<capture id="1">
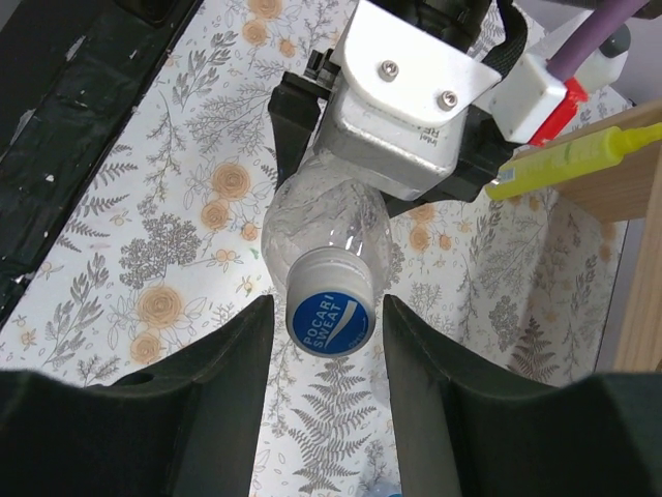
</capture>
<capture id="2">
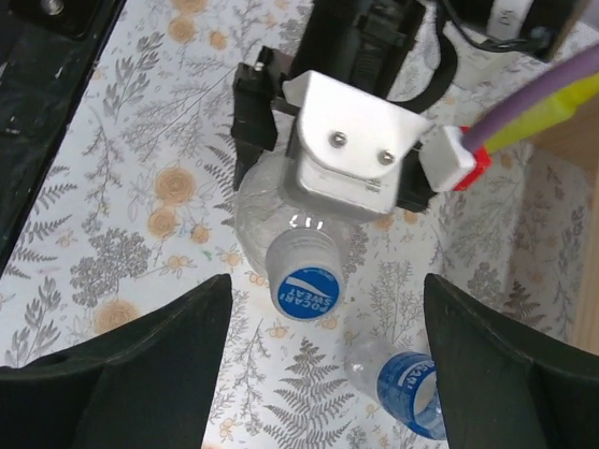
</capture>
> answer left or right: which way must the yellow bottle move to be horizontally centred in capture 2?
left
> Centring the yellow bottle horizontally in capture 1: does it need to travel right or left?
left
